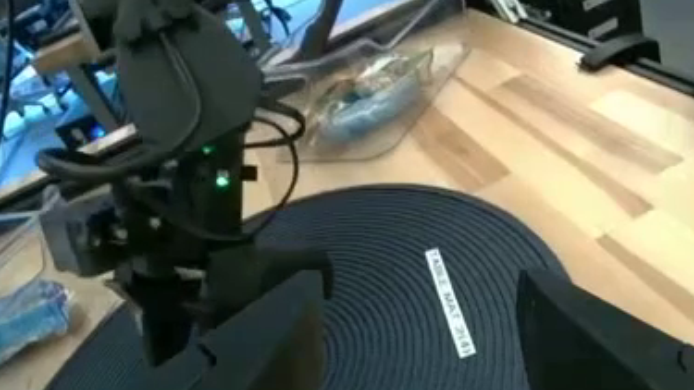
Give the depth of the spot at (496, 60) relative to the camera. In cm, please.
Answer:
61.5 centimeters
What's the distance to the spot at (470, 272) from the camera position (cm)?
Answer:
37.6 centimeters
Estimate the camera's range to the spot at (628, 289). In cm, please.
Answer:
32.1 centimeters
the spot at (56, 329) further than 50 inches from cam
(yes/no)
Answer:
no
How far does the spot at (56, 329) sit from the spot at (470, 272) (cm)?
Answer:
34.4 centimeters
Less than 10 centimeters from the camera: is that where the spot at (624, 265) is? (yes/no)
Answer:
no
